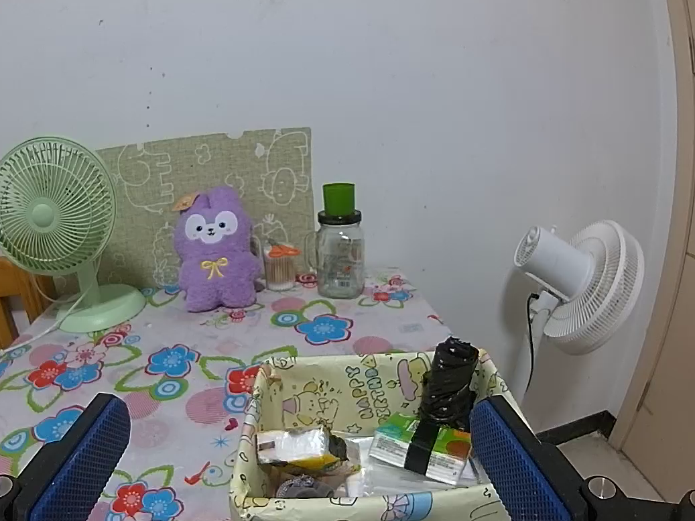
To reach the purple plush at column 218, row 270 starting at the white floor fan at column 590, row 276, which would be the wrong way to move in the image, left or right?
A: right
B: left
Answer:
A
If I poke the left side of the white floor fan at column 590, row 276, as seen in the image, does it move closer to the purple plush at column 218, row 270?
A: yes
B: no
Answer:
B
